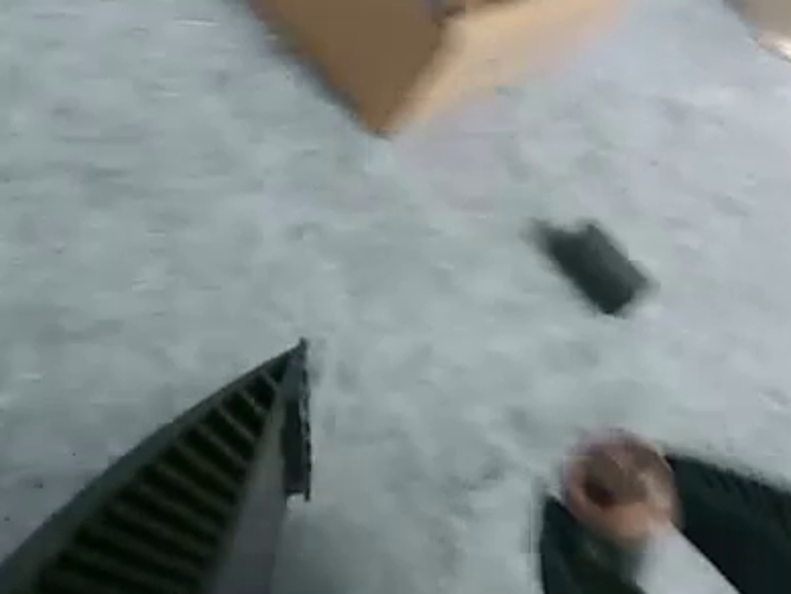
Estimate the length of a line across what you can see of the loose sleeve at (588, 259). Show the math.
Actual size ≈ 2.1 cm
Endpoints: (568, 279), (612, 238)
Size in the image = √((612 - 568)² + (279 - 238)²) = 60 px
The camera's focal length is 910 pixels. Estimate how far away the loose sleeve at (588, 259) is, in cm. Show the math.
Distance = focal length · actual size / size in the image = 910 · 2.1 / 60 = 31.9 cm
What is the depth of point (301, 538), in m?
0.223
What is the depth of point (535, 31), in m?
0.349
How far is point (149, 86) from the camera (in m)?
0.289
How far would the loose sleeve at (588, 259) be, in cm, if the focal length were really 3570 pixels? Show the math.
Distance = focal length · actual size / size in the image = 3570 · 2.1 / 60 = 125.0 cm
